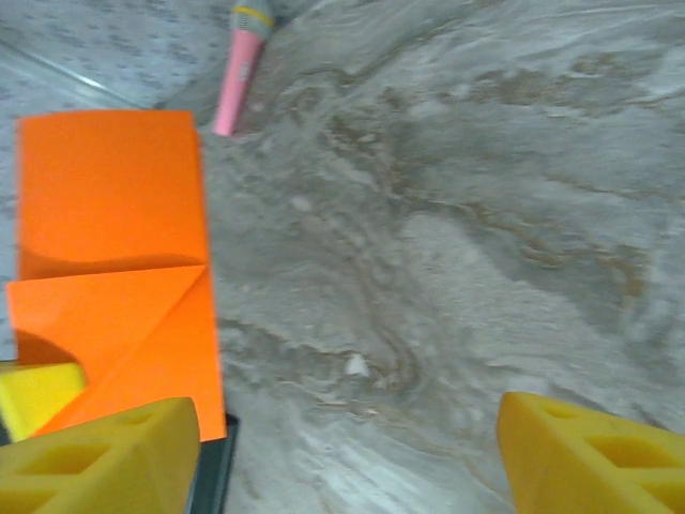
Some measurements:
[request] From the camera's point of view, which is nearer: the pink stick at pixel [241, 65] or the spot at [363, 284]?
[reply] The spot at [363, 284]
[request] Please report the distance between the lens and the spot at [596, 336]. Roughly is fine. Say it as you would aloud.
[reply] Two hundred thirty-three millimetres
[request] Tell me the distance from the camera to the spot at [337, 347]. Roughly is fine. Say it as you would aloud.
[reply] Three hundred fifty-eight millimetres
